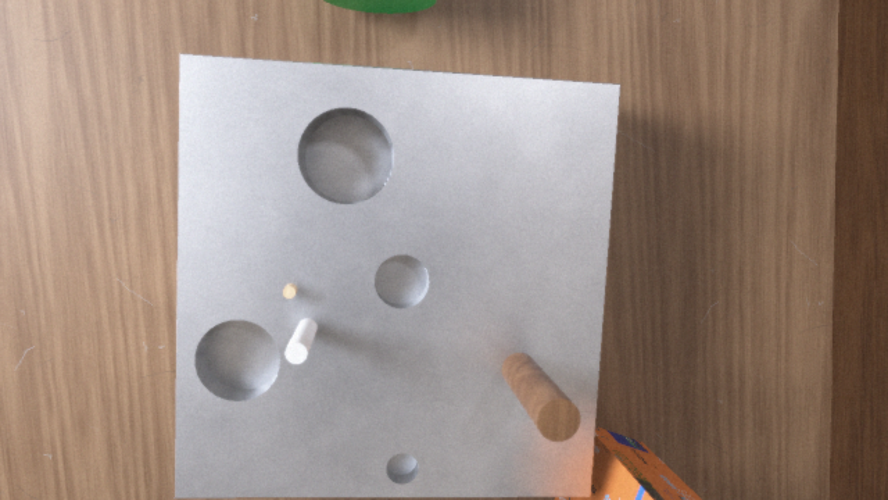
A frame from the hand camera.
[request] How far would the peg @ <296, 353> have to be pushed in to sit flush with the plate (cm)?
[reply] around 4 cm
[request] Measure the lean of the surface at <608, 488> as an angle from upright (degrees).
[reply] around 0 deg
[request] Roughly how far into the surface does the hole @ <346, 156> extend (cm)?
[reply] around 3 cm
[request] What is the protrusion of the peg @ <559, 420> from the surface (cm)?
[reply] around 5 cm
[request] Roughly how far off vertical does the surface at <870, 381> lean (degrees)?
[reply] around 0 deg
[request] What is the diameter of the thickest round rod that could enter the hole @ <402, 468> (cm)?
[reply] around 1 cm
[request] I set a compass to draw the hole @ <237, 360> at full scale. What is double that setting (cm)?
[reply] around 3 cm
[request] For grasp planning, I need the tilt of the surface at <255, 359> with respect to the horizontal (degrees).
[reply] around 0 deg
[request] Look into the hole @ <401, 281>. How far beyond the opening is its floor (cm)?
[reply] around 1 cm
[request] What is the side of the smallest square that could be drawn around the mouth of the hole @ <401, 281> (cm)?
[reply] around 2 cm
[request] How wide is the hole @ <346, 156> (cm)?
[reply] around 3 cm
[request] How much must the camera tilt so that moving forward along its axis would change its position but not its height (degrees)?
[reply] around 82 deg
